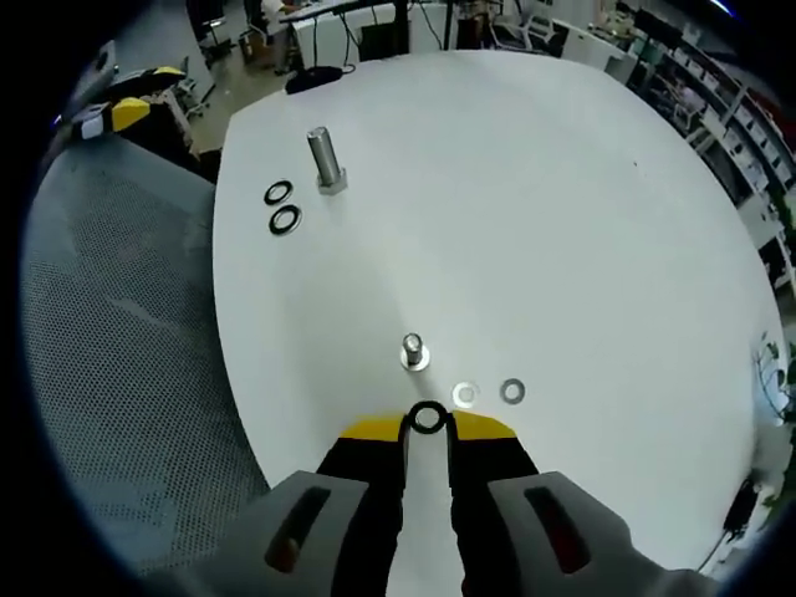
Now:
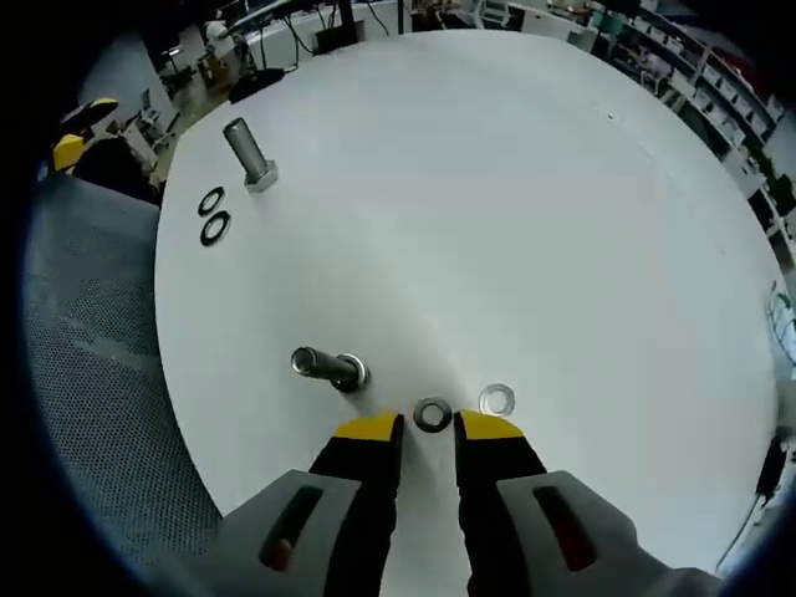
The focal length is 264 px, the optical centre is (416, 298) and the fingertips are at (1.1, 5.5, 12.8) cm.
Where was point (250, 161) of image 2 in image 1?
[327, 167]
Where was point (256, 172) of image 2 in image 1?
[330, 177]
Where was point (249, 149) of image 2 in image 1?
[327, 157]
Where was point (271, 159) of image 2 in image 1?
[343, 167]
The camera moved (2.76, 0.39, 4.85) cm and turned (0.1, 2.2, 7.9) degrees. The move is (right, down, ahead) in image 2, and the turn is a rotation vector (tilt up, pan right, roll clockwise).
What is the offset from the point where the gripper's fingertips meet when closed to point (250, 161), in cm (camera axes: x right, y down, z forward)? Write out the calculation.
Match in image 1: (327, 167)
Lens distortion: too large to triangulate
Depth by eye ≈ 16.0 cm
Right of the camera ≈ -13.4 cm
Down from the camera ≈ -11.1 cm
Offset = (right, down, depth) - fingertips = (-13.4, -11.1, 16.0) - (1.1, 5.5, 12.8) = (-14.5, -16.6, 3.2) cm
Would closing now pinch that exact spot? no
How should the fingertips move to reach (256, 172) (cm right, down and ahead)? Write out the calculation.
Match in image 1: (330, 177)
Lens distortion: too large to triangulate
Depth by eye ≈ 17.2 cm
Right of the camera ≈ -13.4 cm
Down from the camera ≈ -10.5 cm
Offset = (right, down, depth) - fingertips = (-13.4, -10.5, 17.2) - (1.1, 5.5, 12.8) = (-14.5, -16.0, 4.4) cm
Would closing now pinch that exact spot? no
